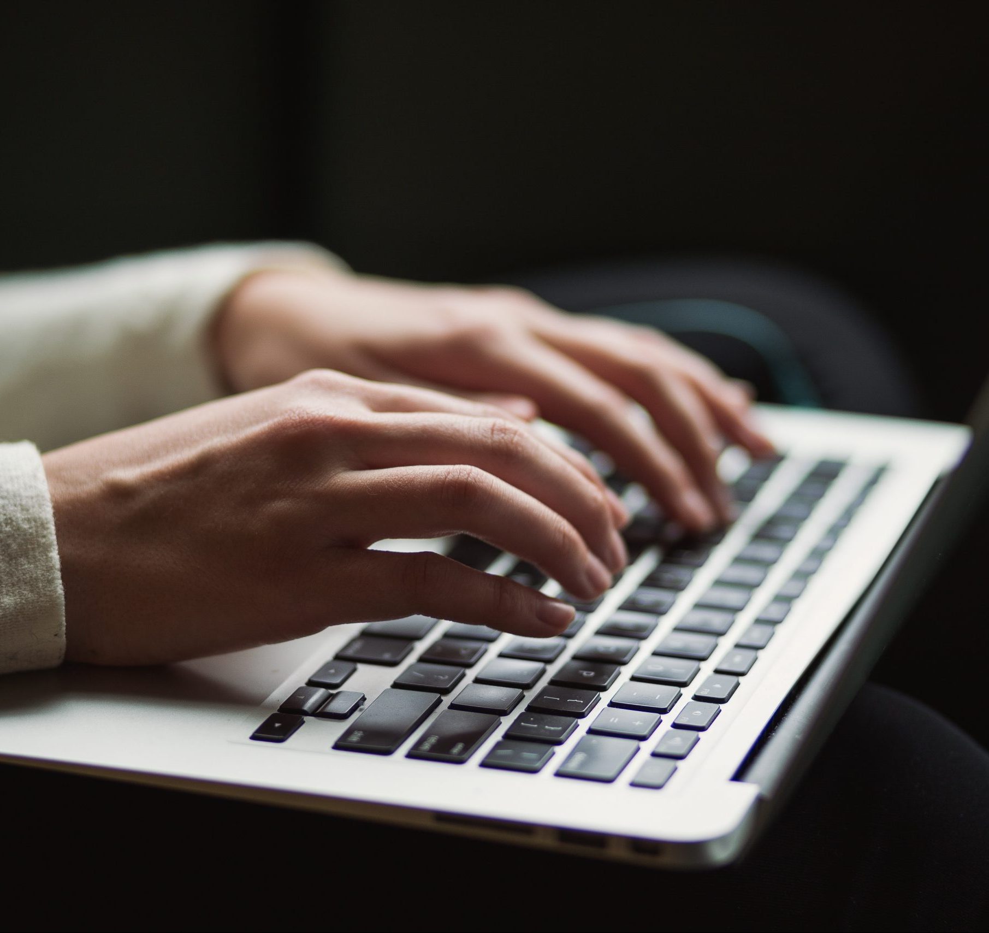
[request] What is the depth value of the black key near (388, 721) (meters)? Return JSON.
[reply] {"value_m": 0.445}
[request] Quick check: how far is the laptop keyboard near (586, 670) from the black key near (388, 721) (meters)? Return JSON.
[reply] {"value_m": 0.063}
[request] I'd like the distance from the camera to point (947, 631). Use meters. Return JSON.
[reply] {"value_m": 0.506}
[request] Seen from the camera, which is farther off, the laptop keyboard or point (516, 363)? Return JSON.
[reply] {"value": "point (516, 363)"}
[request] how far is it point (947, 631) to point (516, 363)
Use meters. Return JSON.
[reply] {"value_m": 0.196}
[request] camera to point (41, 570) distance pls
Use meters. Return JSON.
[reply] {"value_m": 0.469}
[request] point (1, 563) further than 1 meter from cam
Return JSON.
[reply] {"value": false}
